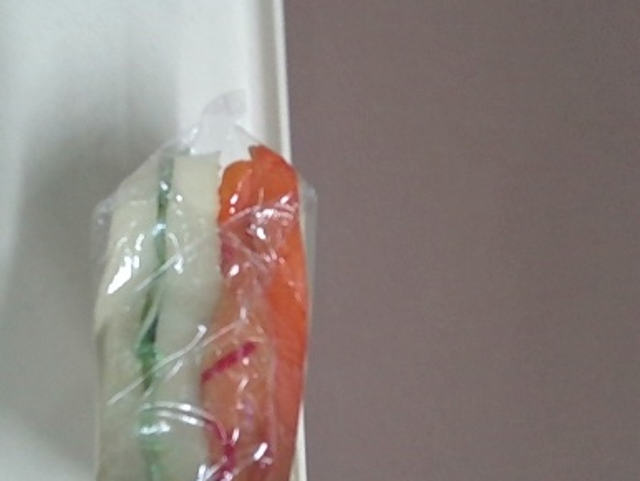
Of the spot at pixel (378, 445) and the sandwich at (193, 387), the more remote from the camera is the spot at pixel (378, 445).
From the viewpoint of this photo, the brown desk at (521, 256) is 29.9 cm away.
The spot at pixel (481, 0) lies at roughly 27.1 cm from the camera.
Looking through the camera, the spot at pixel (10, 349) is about 20.4 cm away.
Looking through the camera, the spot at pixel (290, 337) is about 13.0 cm away.
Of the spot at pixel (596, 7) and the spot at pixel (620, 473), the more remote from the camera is the spot at pixel (620, 473).
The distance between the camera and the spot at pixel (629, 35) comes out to 30.9 cm.
